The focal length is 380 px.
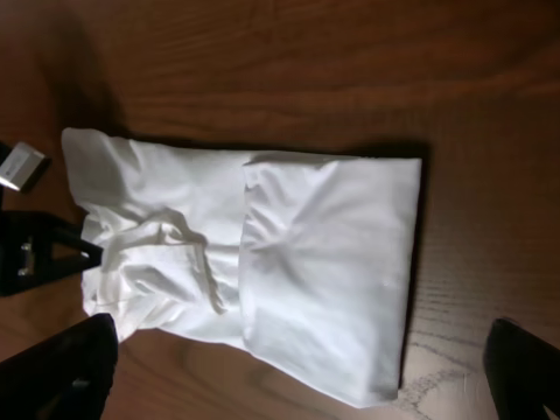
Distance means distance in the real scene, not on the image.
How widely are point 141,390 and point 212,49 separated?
0.371 metres

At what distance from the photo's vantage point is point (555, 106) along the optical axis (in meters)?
0.209

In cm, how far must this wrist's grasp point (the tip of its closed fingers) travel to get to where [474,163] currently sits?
19.4

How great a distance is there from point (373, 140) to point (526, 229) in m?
0.113

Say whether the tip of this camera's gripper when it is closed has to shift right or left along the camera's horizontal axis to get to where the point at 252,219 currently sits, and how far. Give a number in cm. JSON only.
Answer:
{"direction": "left", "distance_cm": 2.8}

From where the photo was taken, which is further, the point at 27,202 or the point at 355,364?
the point at 27,202

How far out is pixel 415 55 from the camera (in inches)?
9.76

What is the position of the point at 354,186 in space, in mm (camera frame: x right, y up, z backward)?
(54, 17, -273)

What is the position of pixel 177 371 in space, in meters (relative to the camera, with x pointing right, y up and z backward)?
(-0.106, -0.168, -0.399)

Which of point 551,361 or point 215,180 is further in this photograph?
point 215,180

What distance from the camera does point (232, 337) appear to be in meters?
0.345

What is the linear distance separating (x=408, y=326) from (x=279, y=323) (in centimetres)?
10.5

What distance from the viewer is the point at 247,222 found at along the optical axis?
1.050ft

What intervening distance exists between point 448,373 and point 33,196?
53.1cm

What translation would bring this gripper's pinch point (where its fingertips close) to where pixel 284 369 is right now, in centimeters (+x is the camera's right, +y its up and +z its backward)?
(-0.1, -10.0, -22.5)

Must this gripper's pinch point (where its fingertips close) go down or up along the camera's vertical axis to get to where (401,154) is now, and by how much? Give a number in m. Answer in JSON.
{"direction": "up", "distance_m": 0.073}

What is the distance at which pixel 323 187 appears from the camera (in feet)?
0.940

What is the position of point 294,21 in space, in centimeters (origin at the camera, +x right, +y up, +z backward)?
(1.2, 14.7, -29.4)

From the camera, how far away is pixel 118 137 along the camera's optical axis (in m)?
0.391

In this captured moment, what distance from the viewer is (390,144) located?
262 millimetres

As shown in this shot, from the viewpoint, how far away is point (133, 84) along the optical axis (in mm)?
396

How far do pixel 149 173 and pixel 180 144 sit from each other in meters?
0.040

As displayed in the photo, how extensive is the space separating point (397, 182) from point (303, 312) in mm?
126

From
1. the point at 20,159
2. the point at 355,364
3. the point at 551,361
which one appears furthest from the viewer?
the point at 20,159

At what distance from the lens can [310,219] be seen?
0.961 feet

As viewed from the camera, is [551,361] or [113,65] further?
[113,65]

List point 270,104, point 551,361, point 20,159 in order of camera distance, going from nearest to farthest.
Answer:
point 551,361, point 270,104, point 20,159
